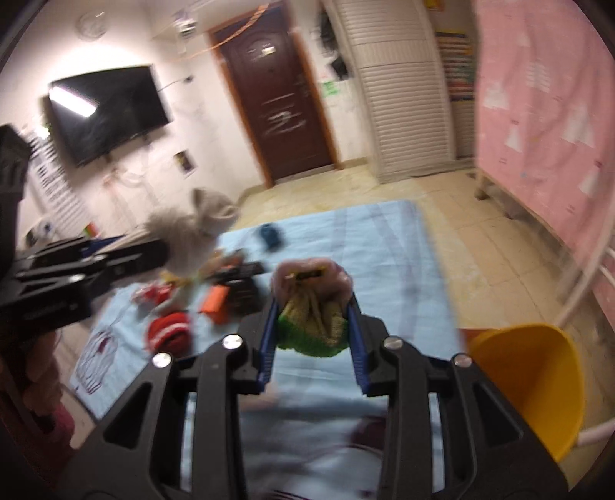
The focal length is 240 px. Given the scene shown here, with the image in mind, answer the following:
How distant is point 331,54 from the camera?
146.6 centimetres

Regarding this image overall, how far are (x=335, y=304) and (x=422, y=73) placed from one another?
205.1 centimetres

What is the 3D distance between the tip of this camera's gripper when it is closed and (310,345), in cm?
3.2

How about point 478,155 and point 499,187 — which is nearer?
point 499,187

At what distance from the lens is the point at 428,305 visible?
0.633 feet

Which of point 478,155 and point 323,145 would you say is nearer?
point 478,155

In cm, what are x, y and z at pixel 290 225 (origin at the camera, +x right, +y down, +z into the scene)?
(-3.3, -2.6, 36.6)

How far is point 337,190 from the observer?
2.12 metres

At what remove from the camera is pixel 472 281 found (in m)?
0.96

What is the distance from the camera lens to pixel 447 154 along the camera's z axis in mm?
1769

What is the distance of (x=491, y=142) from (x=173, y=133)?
7.452ft

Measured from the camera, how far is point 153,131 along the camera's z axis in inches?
50.64

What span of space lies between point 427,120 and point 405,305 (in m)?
1.97

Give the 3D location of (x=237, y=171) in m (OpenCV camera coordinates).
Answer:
(-0.850, -0.821, 2.560)

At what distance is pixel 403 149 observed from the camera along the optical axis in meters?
1.79

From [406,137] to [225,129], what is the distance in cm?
183.7

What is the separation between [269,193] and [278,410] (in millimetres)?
2519

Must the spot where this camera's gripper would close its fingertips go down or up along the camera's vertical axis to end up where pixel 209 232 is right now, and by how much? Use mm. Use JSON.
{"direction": "up", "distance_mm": 43}

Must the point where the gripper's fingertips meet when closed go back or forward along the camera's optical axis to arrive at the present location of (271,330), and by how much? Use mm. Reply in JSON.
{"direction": "back", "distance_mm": 42}

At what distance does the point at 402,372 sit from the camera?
0.203ft

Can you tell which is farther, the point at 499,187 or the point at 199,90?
the point at 199,90

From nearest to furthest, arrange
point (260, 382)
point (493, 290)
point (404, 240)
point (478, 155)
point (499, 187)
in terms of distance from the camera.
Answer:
point (260, 382), point (404, 240), point (493, 290), point (499, 187), point (478, 155)

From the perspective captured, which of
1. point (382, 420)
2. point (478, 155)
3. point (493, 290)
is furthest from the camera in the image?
point (478, 155)

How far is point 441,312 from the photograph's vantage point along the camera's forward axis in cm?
18.3

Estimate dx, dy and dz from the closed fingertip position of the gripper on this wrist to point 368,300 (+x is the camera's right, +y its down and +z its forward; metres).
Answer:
(0.054, 0.020, 0.091)

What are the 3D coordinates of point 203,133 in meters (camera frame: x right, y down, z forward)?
(-1.056, -1.068, 1.981)

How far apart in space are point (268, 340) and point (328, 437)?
4.59 inches
